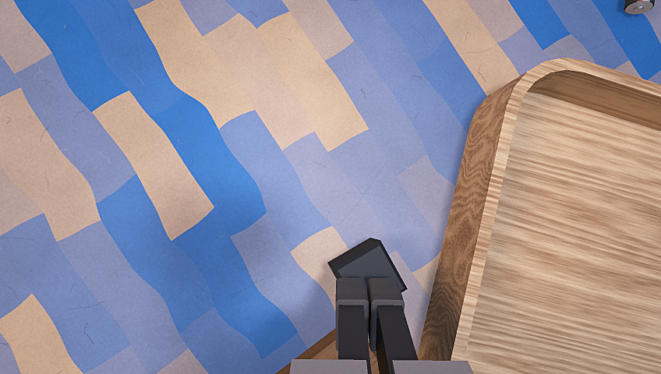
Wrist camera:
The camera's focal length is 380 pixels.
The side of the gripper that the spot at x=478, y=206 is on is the right.
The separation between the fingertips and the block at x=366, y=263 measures 13 mm.
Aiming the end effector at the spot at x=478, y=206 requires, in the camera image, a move up.
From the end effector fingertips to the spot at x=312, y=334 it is 32 mm.
